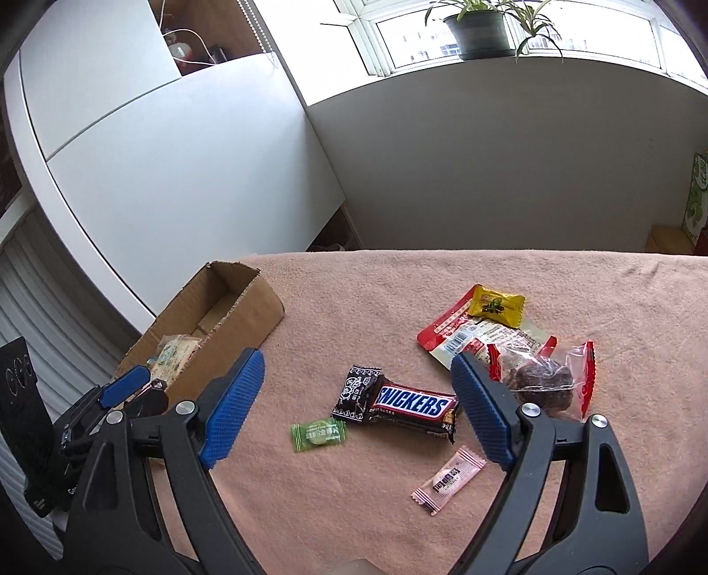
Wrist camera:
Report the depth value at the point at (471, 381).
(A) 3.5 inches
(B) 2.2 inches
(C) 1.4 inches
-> A
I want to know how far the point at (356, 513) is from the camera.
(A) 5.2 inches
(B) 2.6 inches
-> A
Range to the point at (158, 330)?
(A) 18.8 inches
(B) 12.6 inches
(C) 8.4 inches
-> B
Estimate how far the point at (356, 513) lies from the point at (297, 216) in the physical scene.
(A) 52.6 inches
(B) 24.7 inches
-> B
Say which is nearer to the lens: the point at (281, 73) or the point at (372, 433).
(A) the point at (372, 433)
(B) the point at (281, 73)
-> A
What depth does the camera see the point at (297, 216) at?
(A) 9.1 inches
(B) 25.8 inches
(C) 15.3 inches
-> B
